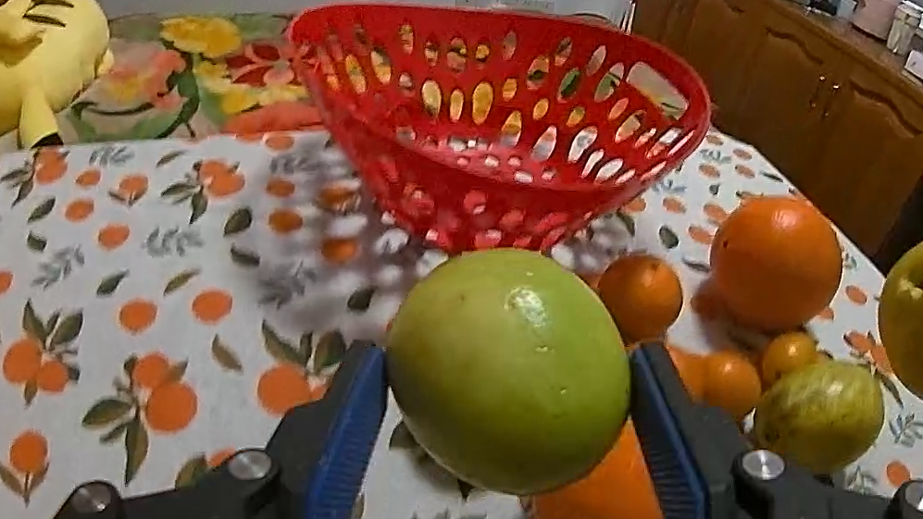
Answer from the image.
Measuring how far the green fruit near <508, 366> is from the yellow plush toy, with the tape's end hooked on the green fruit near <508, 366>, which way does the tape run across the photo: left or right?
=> left
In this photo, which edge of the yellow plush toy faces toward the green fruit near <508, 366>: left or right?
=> right
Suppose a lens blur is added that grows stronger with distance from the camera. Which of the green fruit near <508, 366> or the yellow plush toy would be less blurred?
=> the green fruit
